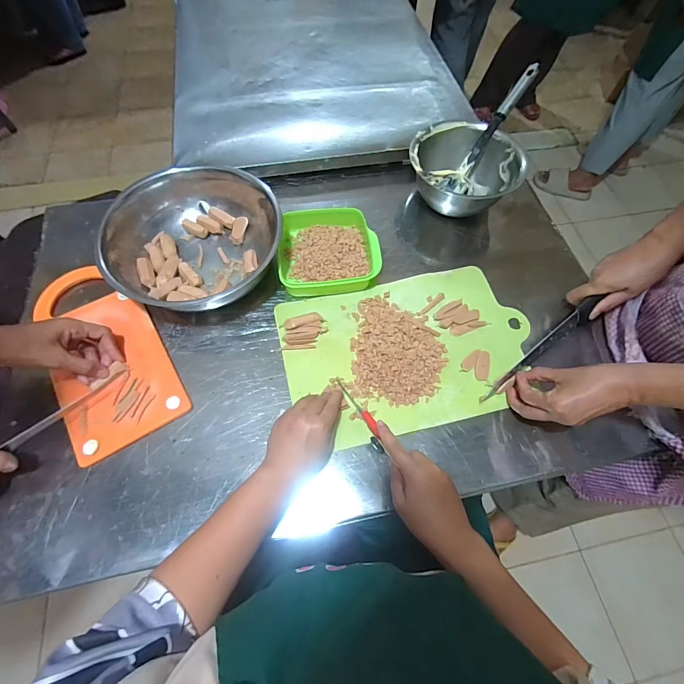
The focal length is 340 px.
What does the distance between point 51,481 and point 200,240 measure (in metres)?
0.396

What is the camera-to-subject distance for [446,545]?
0.330 meters

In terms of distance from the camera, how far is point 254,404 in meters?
0.471

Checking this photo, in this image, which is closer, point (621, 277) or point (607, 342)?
point (621, 277)

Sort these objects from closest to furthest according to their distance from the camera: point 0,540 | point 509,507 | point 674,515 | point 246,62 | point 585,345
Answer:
point 0,540 < point 585,345 < point 246,62 < point 509,507 < point 674,515

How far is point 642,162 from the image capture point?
5.735 ft

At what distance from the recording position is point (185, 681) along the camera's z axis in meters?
0.208

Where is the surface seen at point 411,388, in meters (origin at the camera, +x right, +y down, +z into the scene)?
(0.096, 0.063, 0.469)

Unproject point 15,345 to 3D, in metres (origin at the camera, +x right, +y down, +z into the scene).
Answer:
(-0.370, 0.004, 0.387)

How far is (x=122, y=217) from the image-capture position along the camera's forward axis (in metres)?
0.507

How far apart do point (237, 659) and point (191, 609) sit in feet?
0.342

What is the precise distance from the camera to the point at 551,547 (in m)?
1.006

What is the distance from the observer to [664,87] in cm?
124.0

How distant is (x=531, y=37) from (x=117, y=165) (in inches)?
79.06

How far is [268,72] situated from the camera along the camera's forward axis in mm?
721

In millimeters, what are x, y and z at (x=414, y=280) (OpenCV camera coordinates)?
(118, -100, 556)

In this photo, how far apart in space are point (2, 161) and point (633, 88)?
272.6cm

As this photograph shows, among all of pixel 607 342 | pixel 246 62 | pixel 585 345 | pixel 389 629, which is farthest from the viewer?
pixel 246 62

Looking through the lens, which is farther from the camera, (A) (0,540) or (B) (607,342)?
(B) (607,342)

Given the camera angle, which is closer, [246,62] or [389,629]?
[389,629]

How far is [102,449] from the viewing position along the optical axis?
1.416 feet

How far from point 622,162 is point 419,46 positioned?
4.600 feet

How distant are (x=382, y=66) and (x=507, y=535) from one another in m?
1.256
